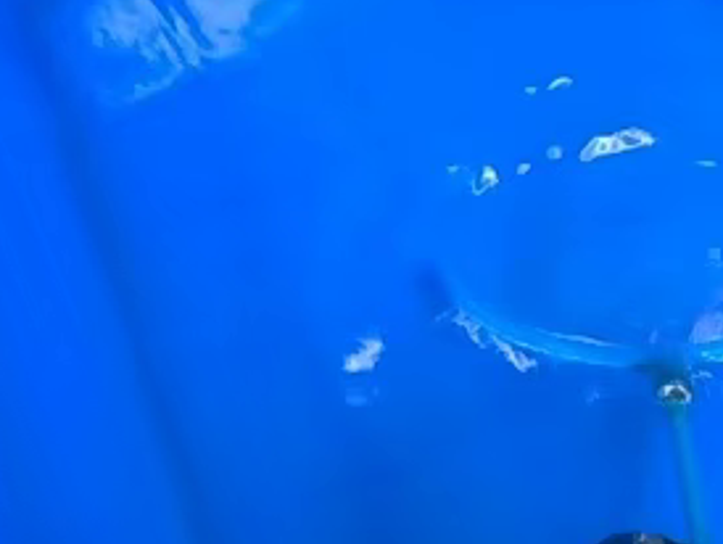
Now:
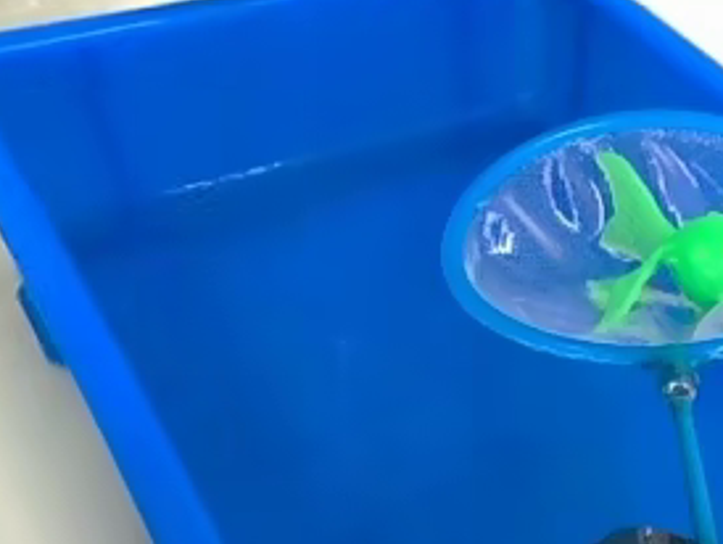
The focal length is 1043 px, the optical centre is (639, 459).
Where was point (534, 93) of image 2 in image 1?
out of view
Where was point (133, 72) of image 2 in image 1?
out of view
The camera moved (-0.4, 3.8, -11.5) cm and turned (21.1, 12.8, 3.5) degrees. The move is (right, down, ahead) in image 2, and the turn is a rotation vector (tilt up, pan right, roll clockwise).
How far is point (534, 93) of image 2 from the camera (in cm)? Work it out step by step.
In image 1: out of view, so can't triangulate
Depth ≈ 37.0 cm
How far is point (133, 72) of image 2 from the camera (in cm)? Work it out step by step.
In image 1: out of view, so can't triangulate
Depth ≈ 29.4 cm
